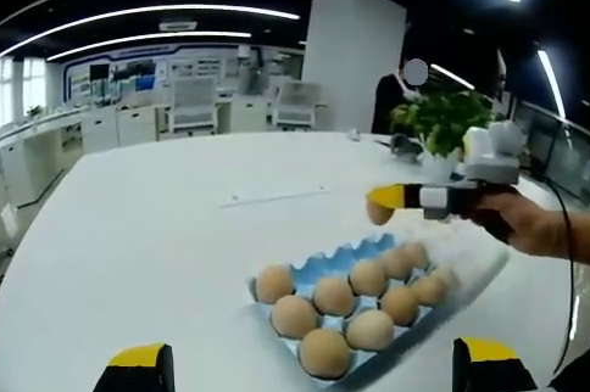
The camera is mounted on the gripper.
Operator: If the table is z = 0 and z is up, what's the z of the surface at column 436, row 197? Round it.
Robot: Its height is 14 cm.
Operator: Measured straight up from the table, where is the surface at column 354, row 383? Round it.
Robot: Its height is 0 cm.
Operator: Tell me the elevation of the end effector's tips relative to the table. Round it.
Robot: I'd estimate 12 cm.
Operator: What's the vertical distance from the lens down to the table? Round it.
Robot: The camera is at 23 cm.
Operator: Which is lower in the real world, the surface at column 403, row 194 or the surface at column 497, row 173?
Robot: The surface at column 403, row 194 is lower.
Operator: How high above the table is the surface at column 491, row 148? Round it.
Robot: It's 21 cm up.
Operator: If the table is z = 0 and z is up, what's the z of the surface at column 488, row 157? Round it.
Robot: Its height is 20 cm.
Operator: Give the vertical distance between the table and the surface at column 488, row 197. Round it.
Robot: It's 16 cm up.
